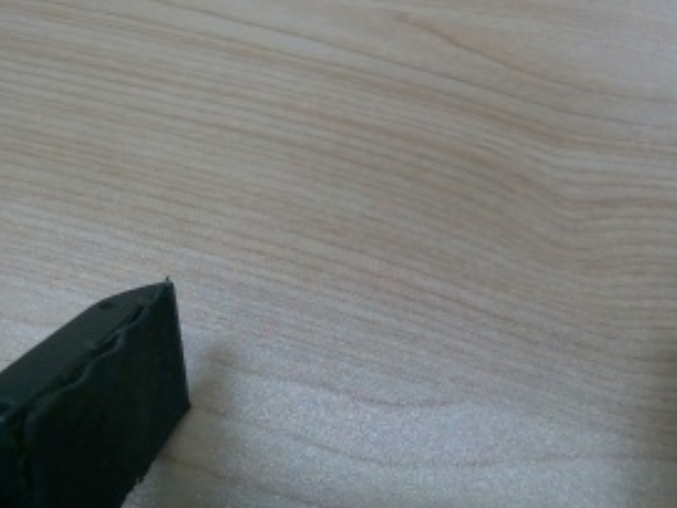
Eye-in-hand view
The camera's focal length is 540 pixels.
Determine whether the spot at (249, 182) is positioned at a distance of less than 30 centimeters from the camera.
Yes
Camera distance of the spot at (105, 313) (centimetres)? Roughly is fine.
8 centimeters
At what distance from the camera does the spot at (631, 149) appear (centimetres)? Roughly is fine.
12 centimeters
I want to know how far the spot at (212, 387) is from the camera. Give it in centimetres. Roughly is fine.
10 centimeters
